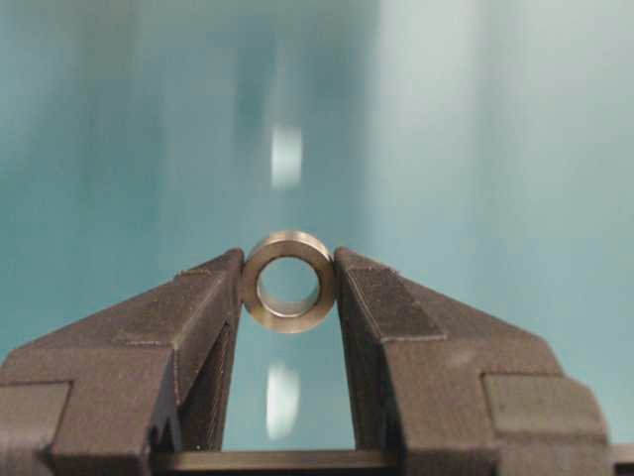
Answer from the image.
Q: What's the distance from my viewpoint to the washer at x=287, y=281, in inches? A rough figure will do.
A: Around 10 in
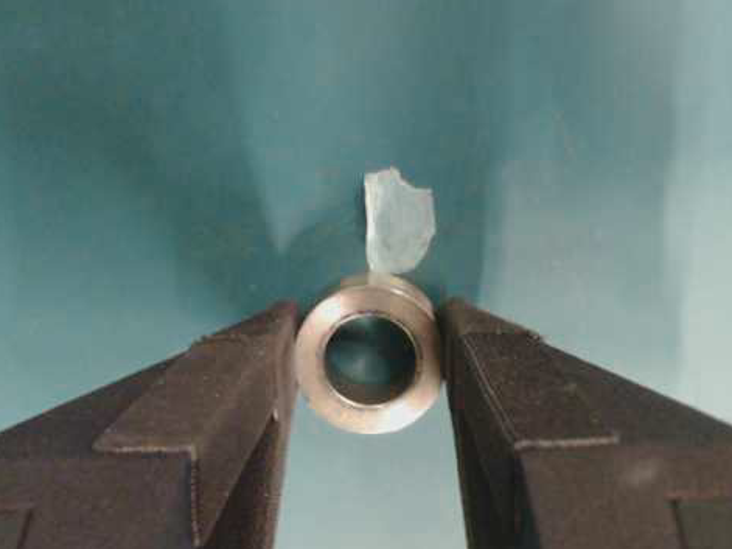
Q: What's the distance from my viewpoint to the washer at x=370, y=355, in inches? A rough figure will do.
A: Around 7 in
